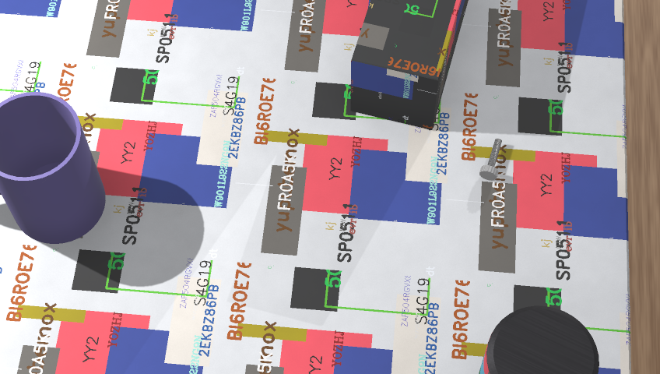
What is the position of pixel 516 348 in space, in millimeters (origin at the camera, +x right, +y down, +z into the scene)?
(123, 106, 815)

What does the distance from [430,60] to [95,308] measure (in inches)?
12.64

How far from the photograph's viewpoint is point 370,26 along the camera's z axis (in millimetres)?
972

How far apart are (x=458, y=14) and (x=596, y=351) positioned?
30.7cm

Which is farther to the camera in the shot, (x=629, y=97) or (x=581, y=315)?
(x=629, y=97)

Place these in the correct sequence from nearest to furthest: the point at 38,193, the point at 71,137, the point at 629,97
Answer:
the point at 38,193, the point at 71,137, the point at 629,97

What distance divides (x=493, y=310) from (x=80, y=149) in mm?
333

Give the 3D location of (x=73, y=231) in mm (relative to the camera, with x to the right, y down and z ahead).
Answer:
(-199, 34, 962)

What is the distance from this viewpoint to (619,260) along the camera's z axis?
0.963m

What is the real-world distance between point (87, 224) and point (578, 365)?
39.7 centimetres

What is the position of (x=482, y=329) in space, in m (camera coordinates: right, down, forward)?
(0.115, 0.108, 0.938)

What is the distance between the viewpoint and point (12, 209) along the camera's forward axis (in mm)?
939

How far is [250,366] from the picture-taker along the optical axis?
92.6cm

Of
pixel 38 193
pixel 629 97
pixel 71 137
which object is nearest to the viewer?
pixel 38 193

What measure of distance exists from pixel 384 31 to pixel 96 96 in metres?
0.251

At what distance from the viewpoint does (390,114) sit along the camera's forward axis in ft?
3.324

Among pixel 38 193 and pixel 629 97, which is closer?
pixel 38 193

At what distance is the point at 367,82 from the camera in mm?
980

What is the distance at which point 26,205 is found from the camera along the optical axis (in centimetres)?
91.4

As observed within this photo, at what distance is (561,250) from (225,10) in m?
0.356

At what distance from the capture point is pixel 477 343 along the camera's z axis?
0.933m

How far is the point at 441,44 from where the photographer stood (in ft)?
3.163
